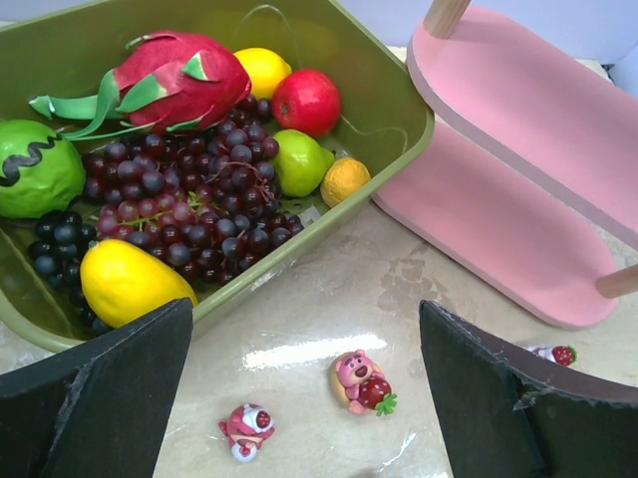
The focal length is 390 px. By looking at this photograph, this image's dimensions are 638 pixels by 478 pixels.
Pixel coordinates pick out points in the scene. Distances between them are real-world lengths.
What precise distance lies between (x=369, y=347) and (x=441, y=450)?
12.8cm

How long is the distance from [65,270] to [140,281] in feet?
0.28

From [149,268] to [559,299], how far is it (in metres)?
0.47

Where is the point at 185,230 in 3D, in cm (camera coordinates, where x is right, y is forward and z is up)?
(-13.0, 36.0, 1.1)

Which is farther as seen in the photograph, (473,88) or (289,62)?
(289,62)

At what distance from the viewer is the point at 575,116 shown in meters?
0.37

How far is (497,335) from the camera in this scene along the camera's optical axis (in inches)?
18.69

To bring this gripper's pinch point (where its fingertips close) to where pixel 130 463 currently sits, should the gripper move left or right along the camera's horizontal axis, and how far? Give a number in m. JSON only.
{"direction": "left", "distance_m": 0.042}

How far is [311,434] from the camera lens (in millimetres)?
381

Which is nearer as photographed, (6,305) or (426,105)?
(6,305)

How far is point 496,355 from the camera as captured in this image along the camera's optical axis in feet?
0.29

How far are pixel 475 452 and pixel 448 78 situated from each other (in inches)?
13.21

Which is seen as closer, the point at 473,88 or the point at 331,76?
the point at 473,88

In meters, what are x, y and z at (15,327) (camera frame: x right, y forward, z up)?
(-0.174, 0.216, -0.048)

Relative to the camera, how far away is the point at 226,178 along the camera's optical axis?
1.226ft

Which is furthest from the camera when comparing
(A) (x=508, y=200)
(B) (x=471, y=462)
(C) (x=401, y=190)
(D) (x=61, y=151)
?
(A) (x=508, y=200)

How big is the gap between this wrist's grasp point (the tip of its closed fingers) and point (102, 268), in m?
0.21

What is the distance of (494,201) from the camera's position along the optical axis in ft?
1.72

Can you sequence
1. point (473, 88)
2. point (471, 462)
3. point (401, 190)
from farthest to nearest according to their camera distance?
point (401, 190), point (473, 88), point (471, 462)

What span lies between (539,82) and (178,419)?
0.48 metres

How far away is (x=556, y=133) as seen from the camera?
0.35m

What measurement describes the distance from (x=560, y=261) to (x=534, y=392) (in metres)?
0.52

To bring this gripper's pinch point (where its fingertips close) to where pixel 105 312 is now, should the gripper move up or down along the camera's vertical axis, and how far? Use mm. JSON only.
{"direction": "down", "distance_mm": 29}

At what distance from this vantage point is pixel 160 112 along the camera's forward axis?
0.35 meters

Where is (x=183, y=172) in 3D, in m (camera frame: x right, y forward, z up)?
(-0.146, 0.400, 0.072)

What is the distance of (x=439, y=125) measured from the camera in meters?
0.56

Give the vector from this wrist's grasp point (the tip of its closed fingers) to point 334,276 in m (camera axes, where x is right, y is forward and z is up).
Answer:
(0.019, 0.309, -0.016)
